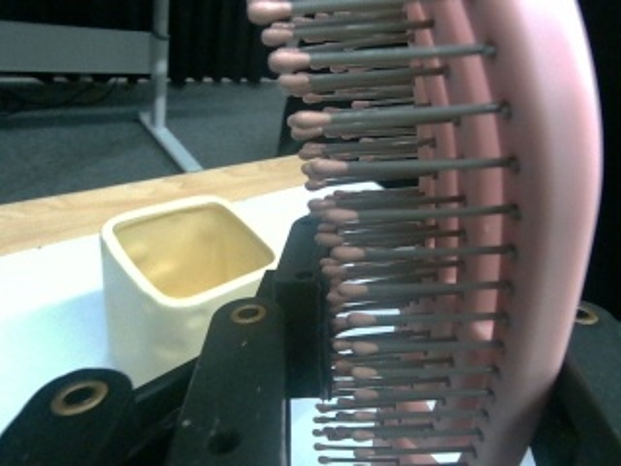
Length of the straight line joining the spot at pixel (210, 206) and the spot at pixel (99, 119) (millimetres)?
Approx. 1770 millimetres

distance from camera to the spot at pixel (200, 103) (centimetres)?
Approx. 215.6 centimetres

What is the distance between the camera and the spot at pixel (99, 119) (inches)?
Approx. 71.1 inches

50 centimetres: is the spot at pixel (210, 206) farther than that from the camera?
No

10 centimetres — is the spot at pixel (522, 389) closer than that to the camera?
Yes

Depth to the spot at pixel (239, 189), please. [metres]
Approx. 0.537 metres

